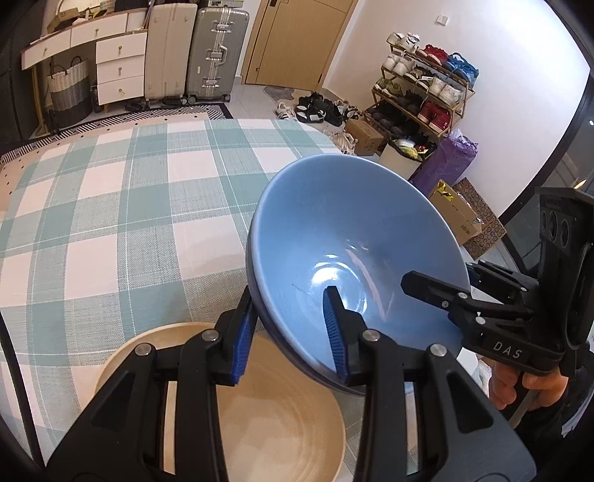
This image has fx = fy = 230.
Operator: What distance is the wide beige dish near (290,423) from the camera at? Round it.
Robot: About 6 inches.
Operator: In this picture, how far from the camera is pixel (104,257)? Round it.
Robot: The depth is 8 inches.
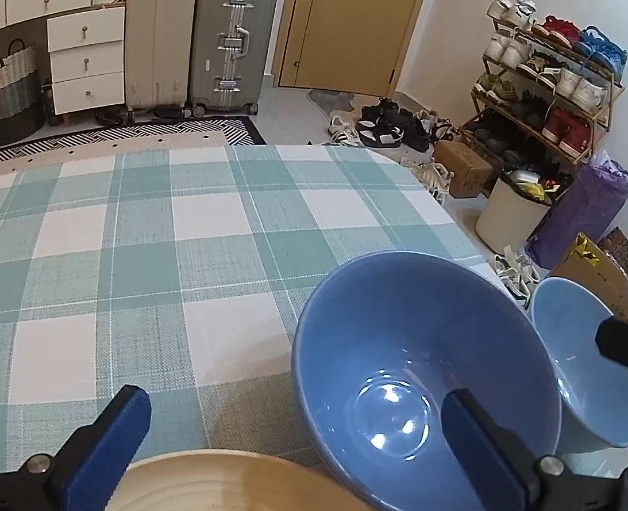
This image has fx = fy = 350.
Operator: What distance is the dark blue bowl near (426,381) from the camera at? Round it.
Robot: About 10 inches.
Operator: In this picture, how far from the camera is pixel (120,11)? Round it.
Robot: The depth is 43 inches.
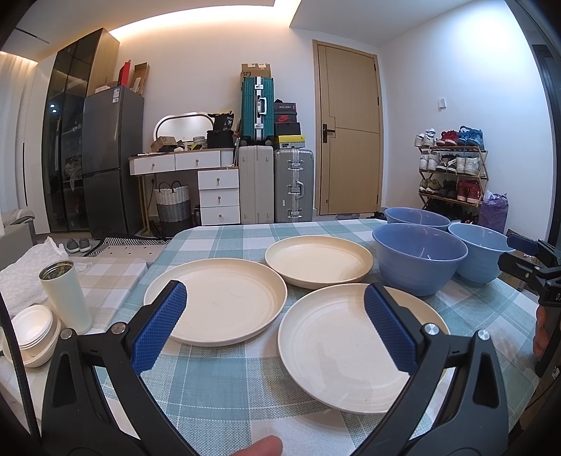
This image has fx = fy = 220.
Operator: What distance is pixel (179,249) from the camera at? Round it.
Robot: About 19 inches.
Operator: In this picture, how far from the camera is the checked tablecloth near (224,386)? Round it.
Robot: The depth is 6 inches.
